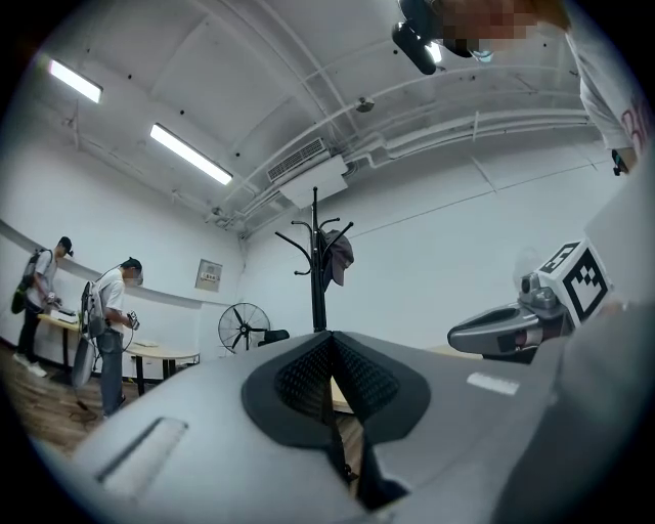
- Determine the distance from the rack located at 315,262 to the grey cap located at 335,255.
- about 0.09 m
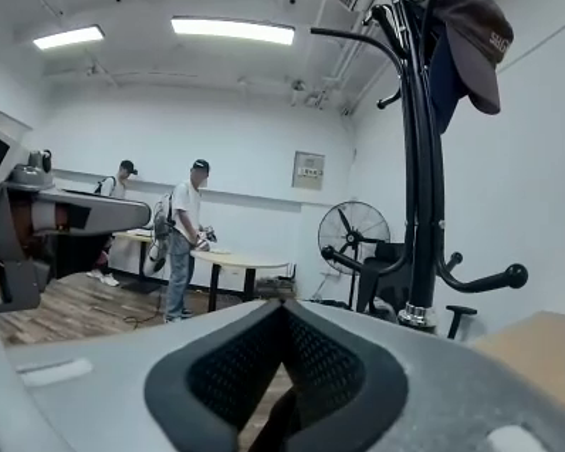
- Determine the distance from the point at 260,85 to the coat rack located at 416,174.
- about 3.03 m
